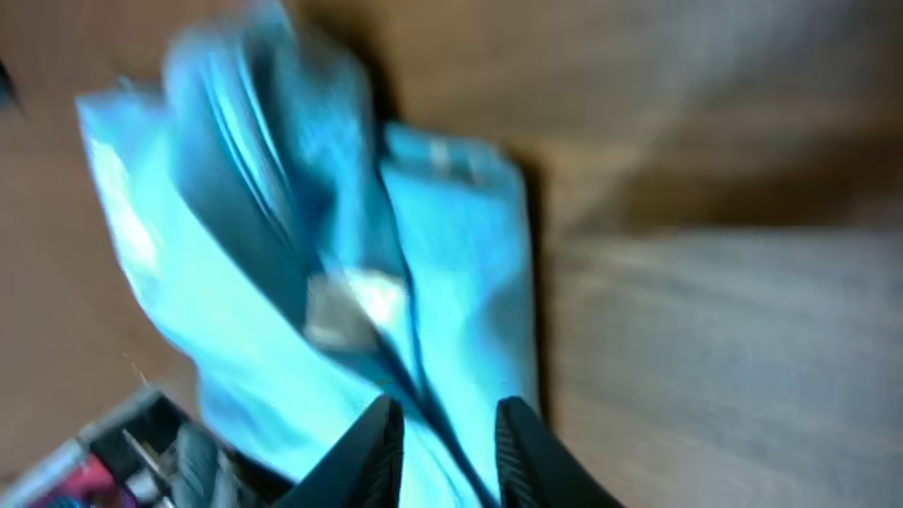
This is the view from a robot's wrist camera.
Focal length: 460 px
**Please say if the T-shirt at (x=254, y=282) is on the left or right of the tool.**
Left.

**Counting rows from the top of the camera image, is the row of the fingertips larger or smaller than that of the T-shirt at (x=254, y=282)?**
Larger.

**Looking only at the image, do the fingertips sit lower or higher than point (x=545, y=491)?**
Higher.

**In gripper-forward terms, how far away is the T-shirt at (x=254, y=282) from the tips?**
5.8 centimeters.

